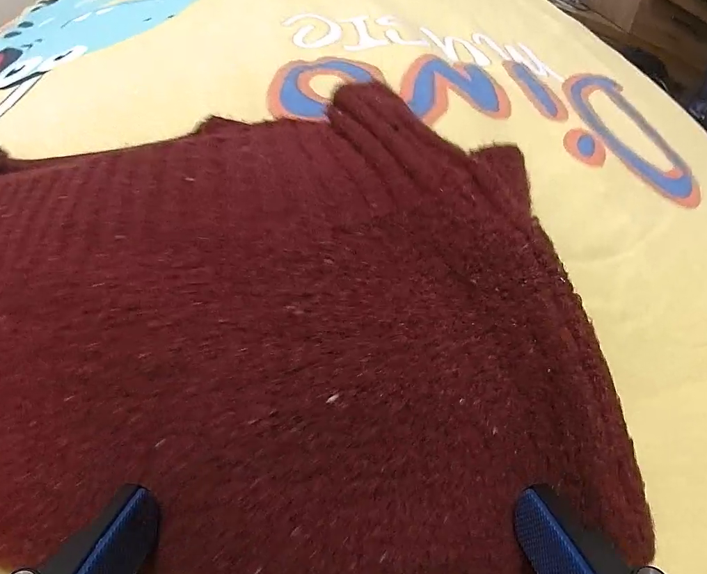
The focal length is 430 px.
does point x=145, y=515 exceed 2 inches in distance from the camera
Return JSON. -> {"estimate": true}
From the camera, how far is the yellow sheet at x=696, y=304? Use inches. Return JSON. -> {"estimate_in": 7.6}
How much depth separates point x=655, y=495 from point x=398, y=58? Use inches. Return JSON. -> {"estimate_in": 7.8}
